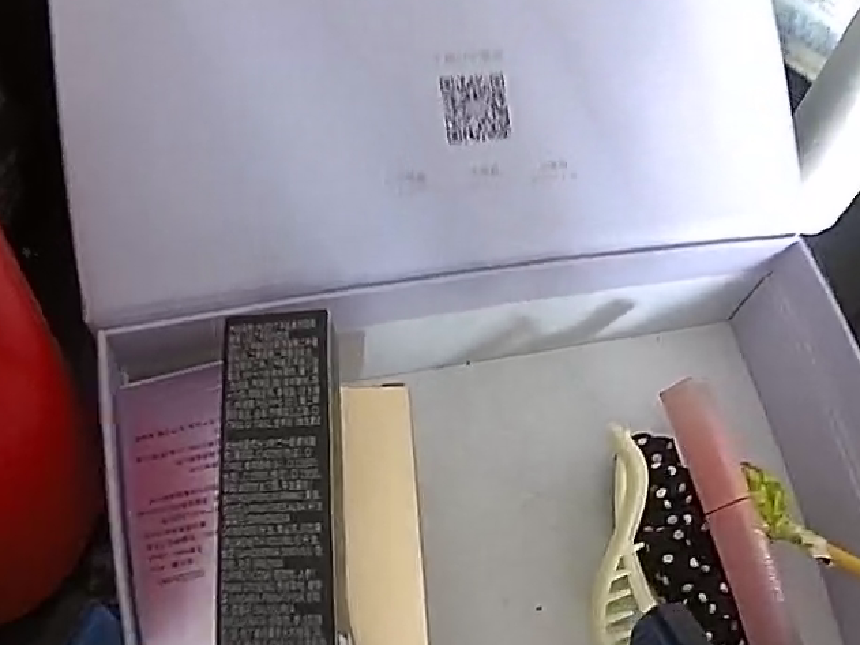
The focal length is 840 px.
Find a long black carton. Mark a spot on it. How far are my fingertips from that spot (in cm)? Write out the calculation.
Where the fingertips would meet: at (364, 604), depth ≈ 13.1 cm
Long black carton: at (277, 557), depth ≈ 17.3 cm
Forward = object depth − fingertip depth = 17.3 − 13.1 = 4.2 cm
Right of the fingertips ≈ -1.8 cm
Down from the fingertips ≈ 0.1 cm
Straight-line distance = √(forward² + right² + down²) = √(4.2² + (-1.8)² + 0.1²) = 4.6 cm
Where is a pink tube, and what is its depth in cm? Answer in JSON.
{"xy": [731, 516], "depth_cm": 22.7}
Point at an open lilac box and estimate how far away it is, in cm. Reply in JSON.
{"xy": [847, 447], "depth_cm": 23.7}
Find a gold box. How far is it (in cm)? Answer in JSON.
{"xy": [390, 557], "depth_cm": 21.2}
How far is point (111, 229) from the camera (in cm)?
20.9
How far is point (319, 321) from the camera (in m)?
0.199
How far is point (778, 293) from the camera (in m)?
0.260
